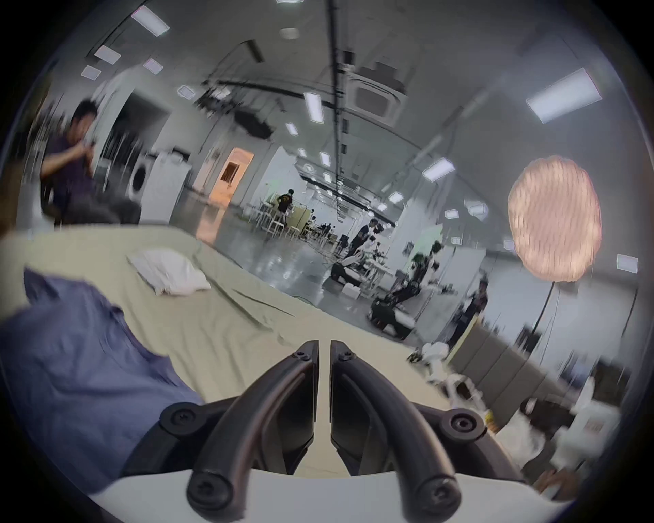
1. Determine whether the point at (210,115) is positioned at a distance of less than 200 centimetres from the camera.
Nope.
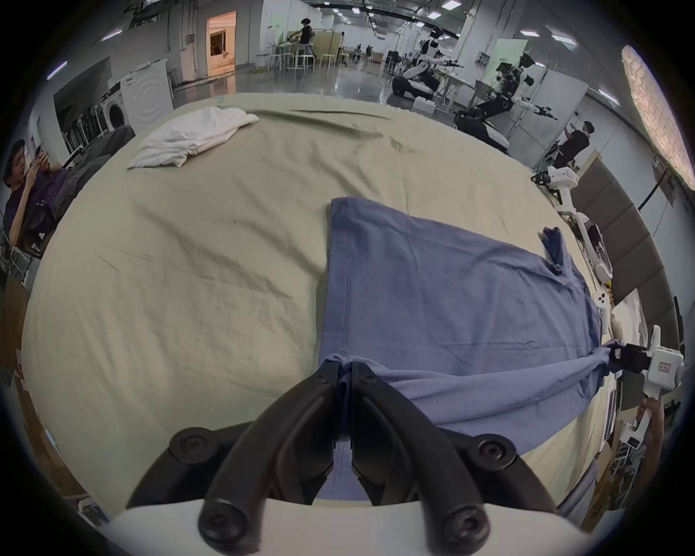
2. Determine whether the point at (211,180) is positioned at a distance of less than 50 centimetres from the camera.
Yep.
